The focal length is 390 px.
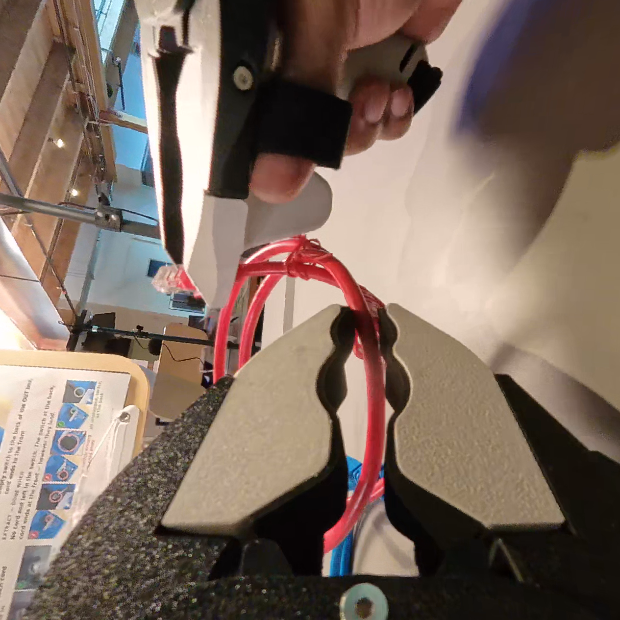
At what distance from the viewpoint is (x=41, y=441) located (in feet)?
1.576

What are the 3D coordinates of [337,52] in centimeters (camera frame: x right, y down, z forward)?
(1.1, -8.3, 13.6)

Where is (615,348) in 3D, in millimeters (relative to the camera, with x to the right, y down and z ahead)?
(88, 11, 100)

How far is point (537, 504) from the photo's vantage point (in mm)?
59

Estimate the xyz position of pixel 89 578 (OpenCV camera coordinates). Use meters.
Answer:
(-0.031, 0.039, 0.058)

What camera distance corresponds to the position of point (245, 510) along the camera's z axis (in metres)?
0.065

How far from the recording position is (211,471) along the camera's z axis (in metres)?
0.073

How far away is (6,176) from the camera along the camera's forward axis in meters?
4.924

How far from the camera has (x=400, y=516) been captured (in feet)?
0.238

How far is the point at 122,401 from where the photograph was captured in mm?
500

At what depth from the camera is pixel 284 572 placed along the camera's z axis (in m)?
0.054

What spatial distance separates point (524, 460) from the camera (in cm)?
6.6
